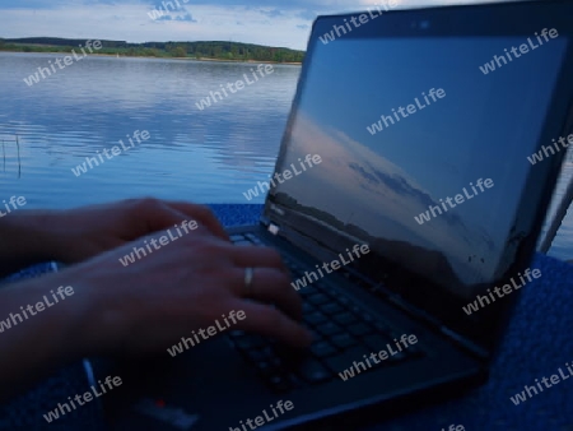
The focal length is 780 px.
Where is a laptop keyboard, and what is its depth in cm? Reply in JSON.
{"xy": [329, 338], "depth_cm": 69.9}
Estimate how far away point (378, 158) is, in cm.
84.6
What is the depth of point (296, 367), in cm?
65.0
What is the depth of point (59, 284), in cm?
61.3
